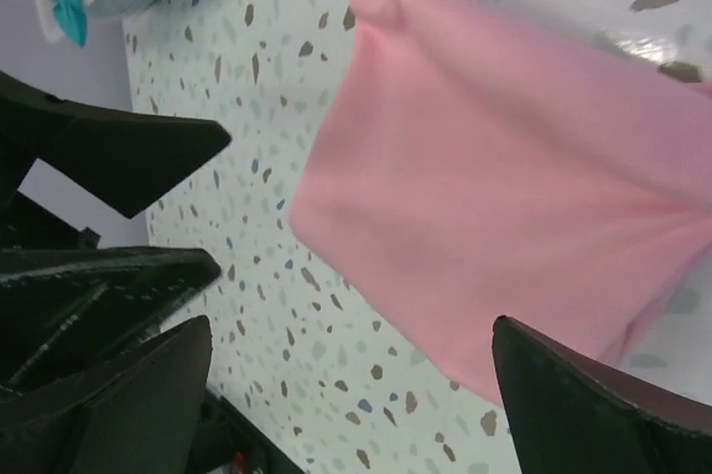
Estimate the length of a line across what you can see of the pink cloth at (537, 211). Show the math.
Real size ~ 21.6 cm
Edges: (321, 127), (687, 270)
Size in the image = sqrt((687 - 321)**2 + (270 - 127)**2) = 393 px
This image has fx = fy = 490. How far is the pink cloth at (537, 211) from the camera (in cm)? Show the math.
Distance = focal length * real size / size in the image = 490 * 21.6 / 393 = 26.9 cm
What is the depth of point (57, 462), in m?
0.07
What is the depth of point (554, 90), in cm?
21.2
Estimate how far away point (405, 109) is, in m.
0.28
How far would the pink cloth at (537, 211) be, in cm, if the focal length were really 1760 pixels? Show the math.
Distance = focal length * real size / size in the image = 1760 * 21.6 / 393 = 96.7 cm
